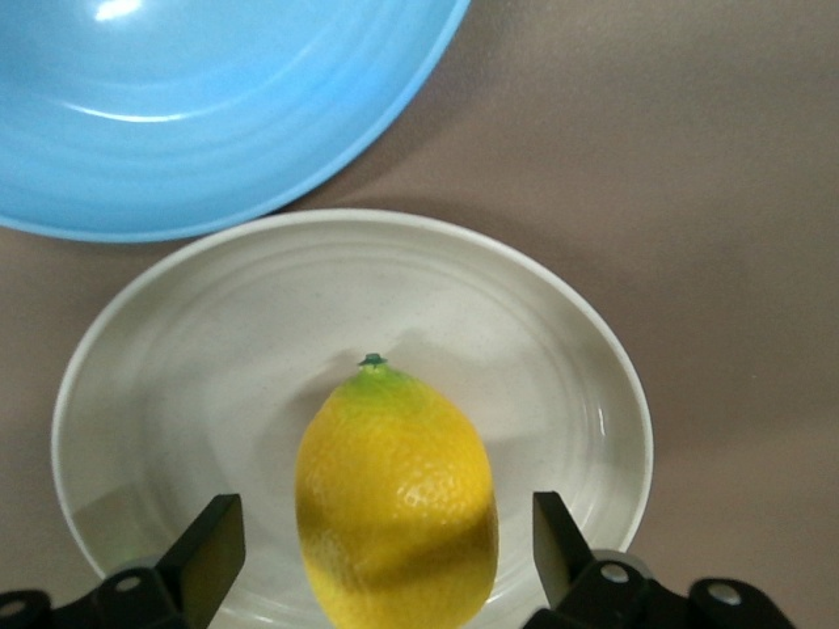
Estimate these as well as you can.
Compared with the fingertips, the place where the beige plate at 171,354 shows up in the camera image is higher.
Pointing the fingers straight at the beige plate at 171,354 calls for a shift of 6.9 centimeters left and 4.8 centimeters up.
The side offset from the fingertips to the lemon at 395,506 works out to 0.4 centimeters right.
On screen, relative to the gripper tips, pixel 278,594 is lower.
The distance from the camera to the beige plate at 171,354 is 16.0 centimeters.
